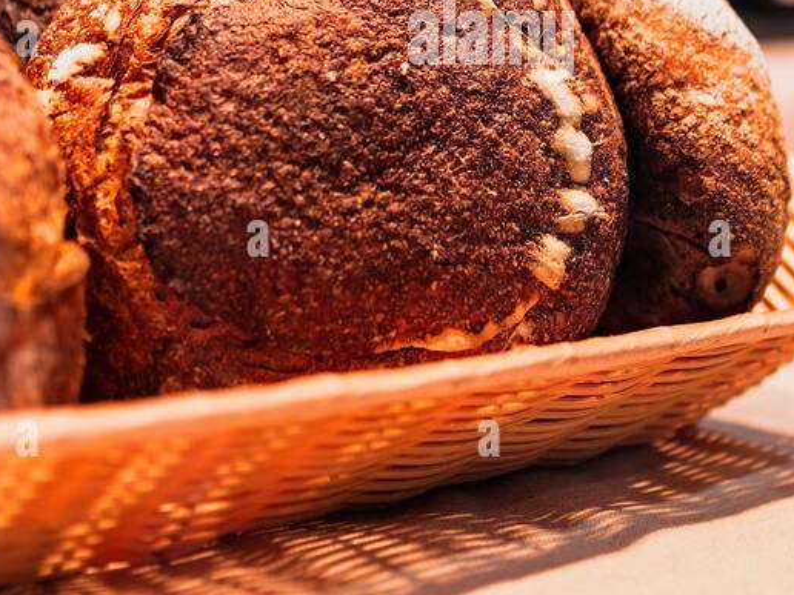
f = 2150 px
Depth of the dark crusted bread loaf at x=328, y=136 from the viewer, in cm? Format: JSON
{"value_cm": 75.2}
